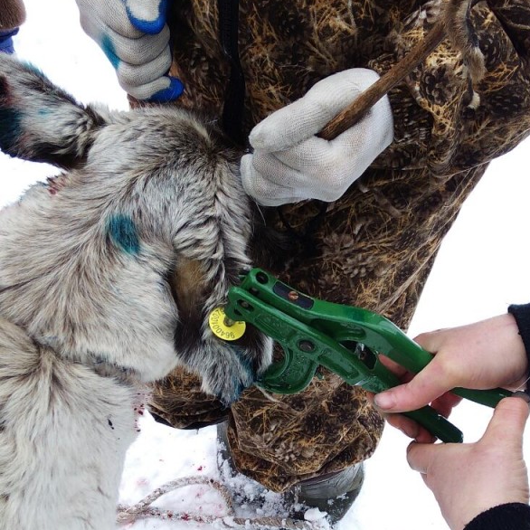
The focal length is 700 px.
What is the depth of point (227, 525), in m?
1.124
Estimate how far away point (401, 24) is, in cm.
54.1
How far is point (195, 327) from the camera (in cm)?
60.5
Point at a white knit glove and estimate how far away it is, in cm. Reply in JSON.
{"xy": [134, 16], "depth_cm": 55.9}
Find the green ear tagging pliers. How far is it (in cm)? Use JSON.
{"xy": [332, 345], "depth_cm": 58.6}
